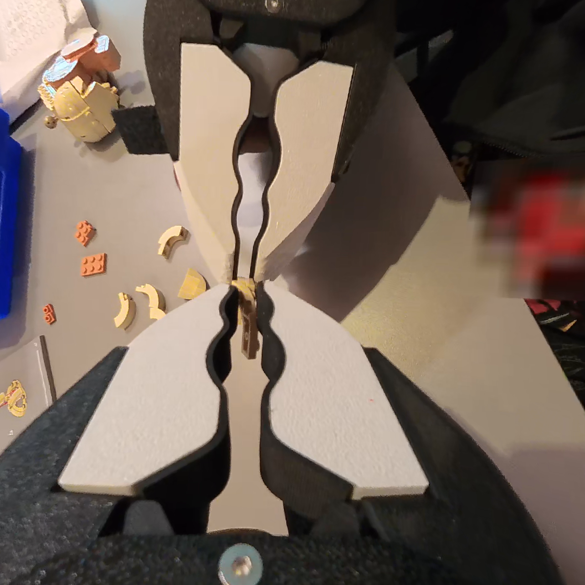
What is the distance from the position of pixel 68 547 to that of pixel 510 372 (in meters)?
0.20

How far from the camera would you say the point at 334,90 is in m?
0.15

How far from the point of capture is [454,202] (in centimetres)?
21.8

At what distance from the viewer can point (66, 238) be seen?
1.003 feet

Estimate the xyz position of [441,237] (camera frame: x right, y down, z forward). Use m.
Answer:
(0.079, -0.028, 0.215)

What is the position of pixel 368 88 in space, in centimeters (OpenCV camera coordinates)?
(2.6, -7.5, 14.7)

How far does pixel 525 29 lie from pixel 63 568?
0.40m

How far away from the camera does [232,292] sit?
0.12 m

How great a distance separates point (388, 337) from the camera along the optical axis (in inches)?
8.21

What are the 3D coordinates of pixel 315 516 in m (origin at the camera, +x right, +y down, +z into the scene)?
(0.004, 0.044, 0.069)

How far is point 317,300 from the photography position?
22.5 cm

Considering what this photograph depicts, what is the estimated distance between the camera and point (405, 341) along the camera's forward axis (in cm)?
20.5

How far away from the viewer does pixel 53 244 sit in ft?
1.01

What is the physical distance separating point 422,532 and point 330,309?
167 millimetres

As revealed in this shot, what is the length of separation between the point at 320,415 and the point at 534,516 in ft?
0.51

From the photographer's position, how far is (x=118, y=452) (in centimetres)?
6.2
